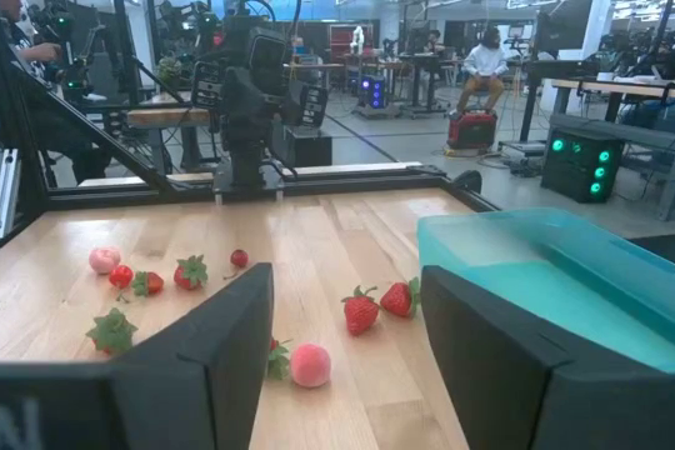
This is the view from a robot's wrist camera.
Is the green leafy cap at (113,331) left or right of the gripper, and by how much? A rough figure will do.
0.18 m left to line up with the green leafy cap at (113,331).
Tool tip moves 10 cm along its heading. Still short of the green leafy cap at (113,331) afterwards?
yes
